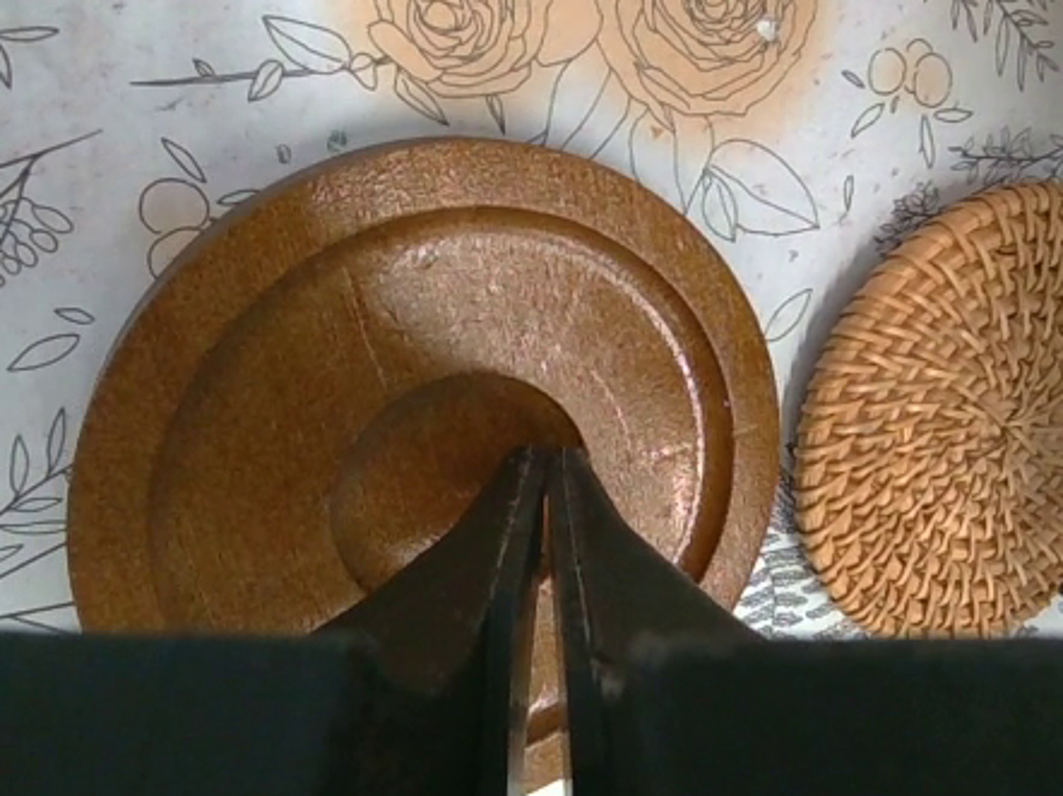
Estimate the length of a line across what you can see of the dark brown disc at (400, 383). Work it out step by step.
Real span ≈ 10.0 cm
Opposite edges: (92, 405), (766, 359)
Apparent span = √((766 - 92)² + (405 - 359)²) = 676 px
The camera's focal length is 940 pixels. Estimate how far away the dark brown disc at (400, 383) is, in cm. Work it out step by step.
Depth = focal length × real span / apparent span = 940 × 10.0 / 676 = 13.9 cm
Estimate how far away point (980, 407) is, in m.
0.18
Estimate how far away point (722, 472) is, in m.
0.16
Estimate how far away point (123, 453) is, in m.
0.12
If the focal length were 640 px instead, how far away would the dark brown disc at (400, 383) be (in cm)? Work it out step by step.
Depth = focal length × real span / apparent span = 640 × 10.0 / 676 = 9.5 cm
